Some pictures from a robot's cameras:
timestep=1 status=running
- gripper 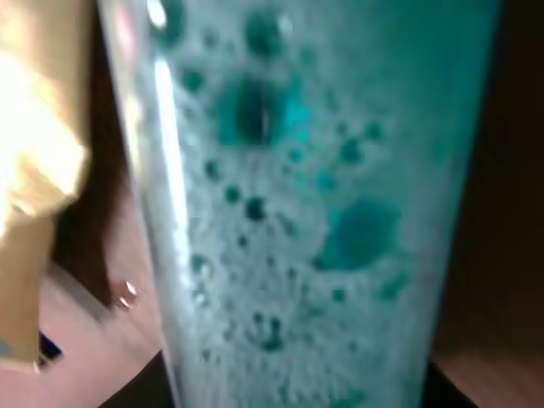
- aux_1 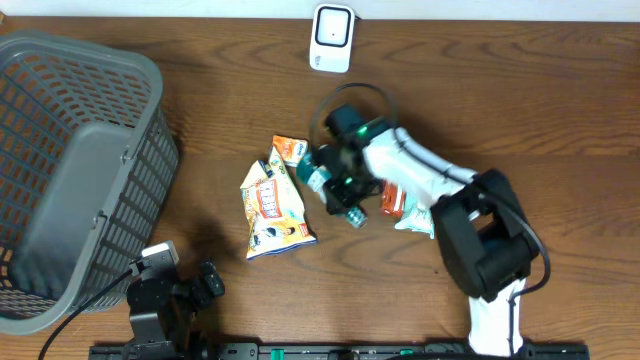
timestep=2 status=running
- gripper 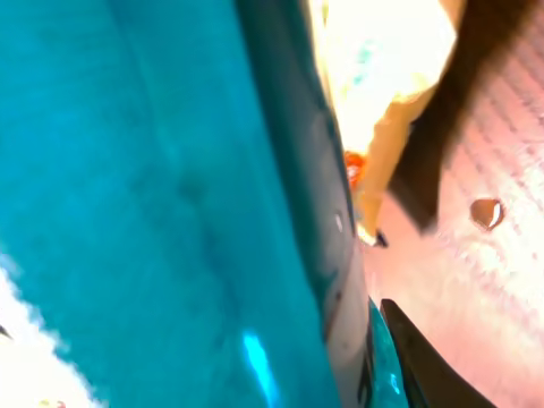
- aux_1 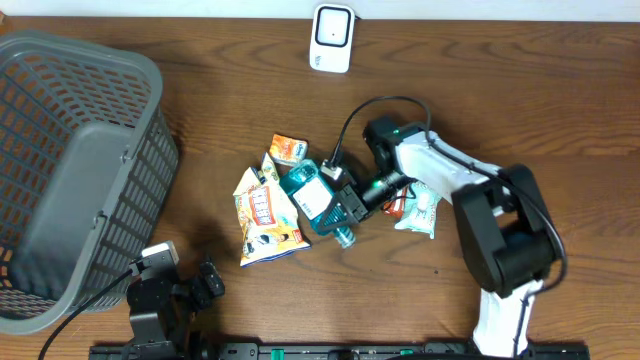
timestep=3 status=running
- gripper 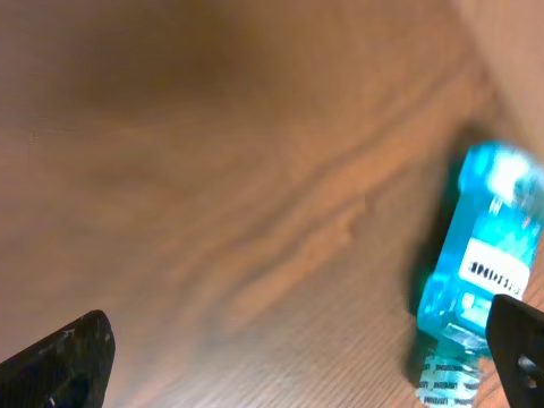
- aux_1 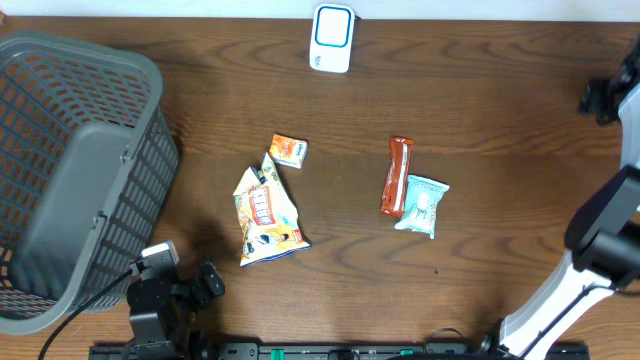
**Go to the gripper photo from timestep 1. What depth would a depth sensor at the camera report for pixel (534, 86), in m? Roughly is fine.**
0.07 m

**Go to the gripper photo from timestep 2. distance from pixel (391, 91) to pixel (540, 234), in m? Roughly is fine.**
0.06 m

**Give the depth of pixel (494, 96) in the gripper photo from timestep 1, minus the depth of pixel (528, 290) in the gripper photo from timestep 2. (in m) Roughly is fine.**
-0.04 m

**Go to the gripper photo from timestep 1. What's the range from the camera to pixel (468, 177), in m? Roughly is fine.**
0.08 m

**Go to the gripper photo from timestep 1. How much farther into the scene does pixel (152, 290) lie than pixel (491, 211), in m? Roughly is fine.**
0.04 m

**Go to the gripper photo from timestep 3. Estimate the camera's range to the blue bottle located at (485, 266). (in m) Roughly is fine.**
0.23 m

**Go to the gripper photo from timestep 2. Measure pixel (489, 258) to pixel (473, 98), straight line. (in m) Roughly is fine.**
0.06 m

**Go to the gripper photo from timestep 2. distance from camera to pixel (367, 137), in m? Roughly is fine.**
0.13 m

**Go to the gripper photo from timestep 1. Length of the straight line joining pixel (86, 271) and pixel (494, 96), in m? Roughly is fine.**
0.12 m

